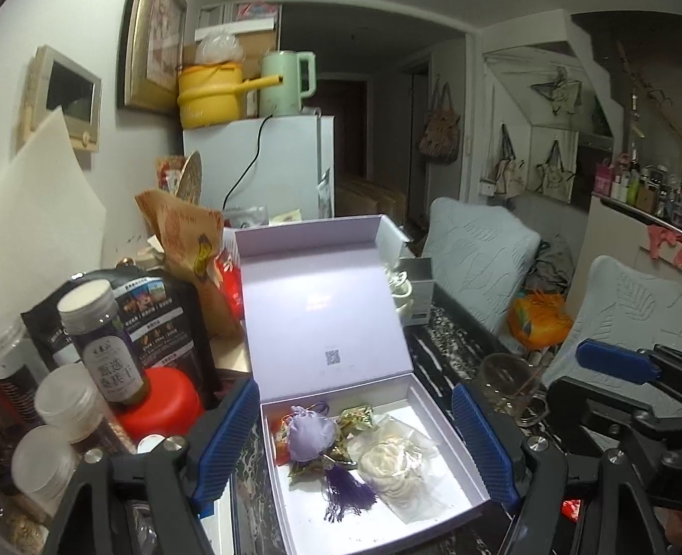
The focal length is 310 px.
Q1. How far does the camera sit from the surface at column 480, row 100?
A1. Maybe 161.7 centimetres.

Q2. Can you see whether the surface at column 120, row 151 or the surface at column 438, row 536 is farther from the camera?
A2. It would be the surface at column 120, row 151.

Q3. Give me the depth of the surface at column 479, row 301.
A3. The surface at column 479, row 301 sits about 76.0 centimetres away.

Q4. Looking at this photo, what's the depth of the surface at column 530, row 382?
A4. 31.8 centimetres, roughly.

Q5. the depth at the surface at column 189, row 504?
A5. Roughly 5.5 centimetres.

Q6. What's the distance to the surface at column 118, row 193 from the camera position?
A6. 53.6 centimetres from the camera.

